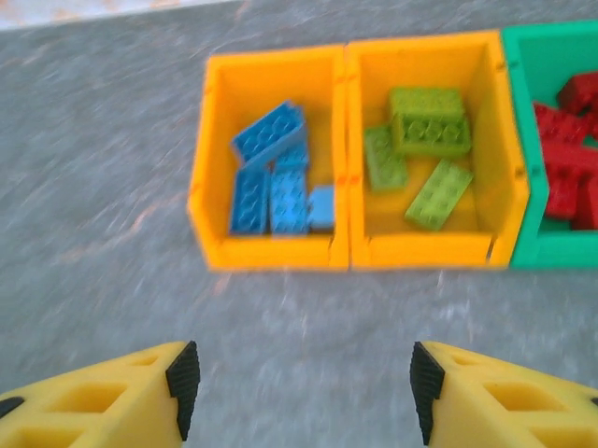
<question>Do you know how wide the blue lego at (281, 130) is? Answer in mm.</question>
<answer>35 mm</answer>
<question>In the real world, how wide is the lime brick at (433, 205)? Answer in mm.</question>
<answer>31 mm</answer>
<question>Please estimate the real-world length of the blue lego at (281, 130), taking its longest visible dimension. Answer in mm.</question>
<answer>65 mm</answer>
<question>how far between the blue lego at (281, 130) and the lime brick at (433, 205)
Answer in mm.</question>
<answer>149 mm</answer>
